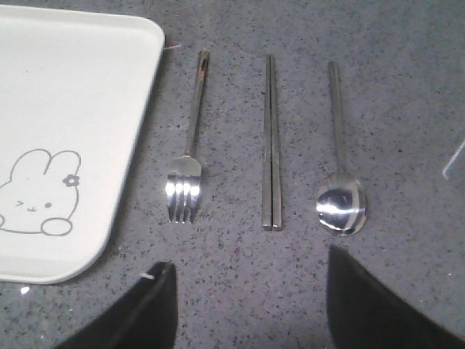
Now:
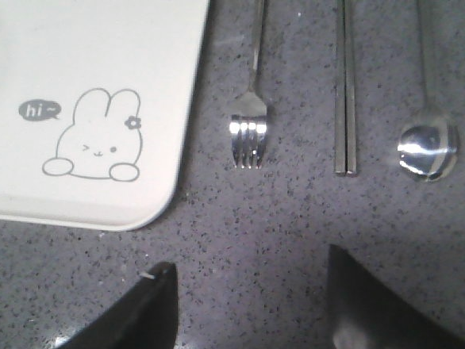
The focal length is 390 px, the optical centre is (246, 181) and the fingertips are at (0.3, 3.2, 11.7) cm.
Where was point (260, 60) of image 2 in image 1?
[197, 130]
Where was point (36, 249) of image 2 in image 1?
out of view
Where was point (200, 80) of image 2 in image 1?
[141, 145]
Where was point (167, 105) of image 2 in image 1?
[107, 165]
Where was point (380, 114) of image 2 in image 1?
[301, 178]
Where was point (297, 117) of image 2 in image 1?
[229, 179]
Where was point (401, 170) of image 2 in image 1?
[320, 225]
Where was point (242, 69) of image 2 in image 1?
[181, 137]
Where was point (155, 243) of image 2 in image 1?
[82, 297]
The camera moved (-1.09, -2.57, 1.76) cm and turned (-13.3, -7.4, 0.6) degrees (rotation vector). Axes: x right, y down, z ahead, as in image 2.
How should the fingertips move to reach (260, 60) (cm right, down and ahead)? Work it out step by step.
In image 1: (197, 130)
Lens distortion: small
With the camera's turn undone = (197, 130) rotated by (13.3, 7.4, -0.6) degrees = (245, 34)
Parallax in y = 34 − 60 = -26 px
Pixels from centre = 34 − 181 = -147 px
Depth = (focal length × move down − pixels from centre × move ahead) ÷ parallax = (390 × (-2.57) − (-147) × 1.76) ÷ (-26) = (-1002.3 − (-258.72)) ÷ (-26) = -743.58 ÷ (-26) = 28.6 cm
Right of the camera = (x − centre x) × depth ÷ focal length = (260 − 246) × 28.6 ÷ 390 = 1.0 cm
Down from the camera = (y − centre y) × depth ÷ focal length = (60 − 181) × 28.6 ÷ 390 = -8.9 cm
Offset = (right, down, depth) − fingertips = (1.0, -8.9, 28.6) − (0.3, 3.2, 11.7) = (0.7, -12.1, 16.9) cm
Between the fingers? no
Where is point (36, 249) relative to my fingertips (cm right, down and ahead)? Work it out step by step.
In image 1: out of view, so can't triangulate
Estimated depth ≈ 25.1 cm
Right of the camera = (x − centre x) × depth ÷ focal length = (36 − 246) × 25.1 ÷ 390 = -13.5 cm
Down from the camera = (y − centre y) × depth ÷ focal length = (249 − 181) × 25.1 ÷ 390 = 4.4 cm
Offset = (right, down, depth) − fingertips = (-13.5, 4.4, 25.1) − (0.3, 3.2, 11.7) = (-13.8, 1.2, 13.4) cm
Between the fingers? no
